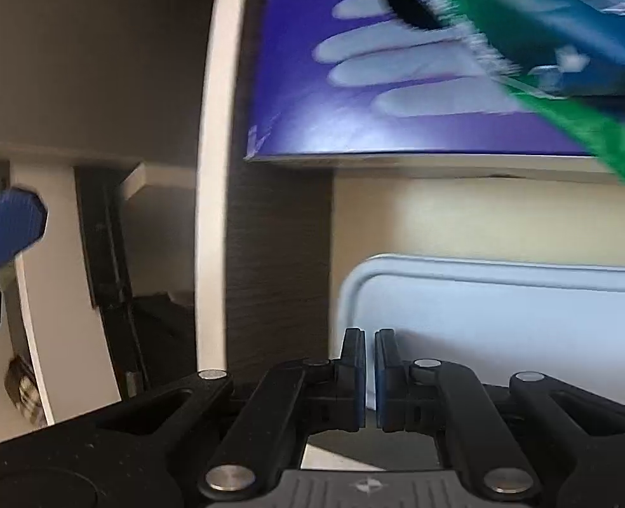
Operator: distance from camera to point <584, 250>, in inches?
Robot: 5.8
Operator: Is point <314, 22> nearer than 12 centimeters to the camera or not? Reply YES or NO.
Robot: NO
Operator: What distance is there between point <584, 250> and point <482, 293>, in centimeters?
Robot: 4.3
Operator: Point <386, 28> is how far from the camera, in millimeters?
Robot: 132
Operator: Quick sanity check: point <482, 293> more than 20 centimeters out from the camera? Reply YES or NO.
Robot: NO
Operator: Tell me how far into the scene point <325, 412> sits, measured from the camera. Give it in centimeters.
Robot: 9.5
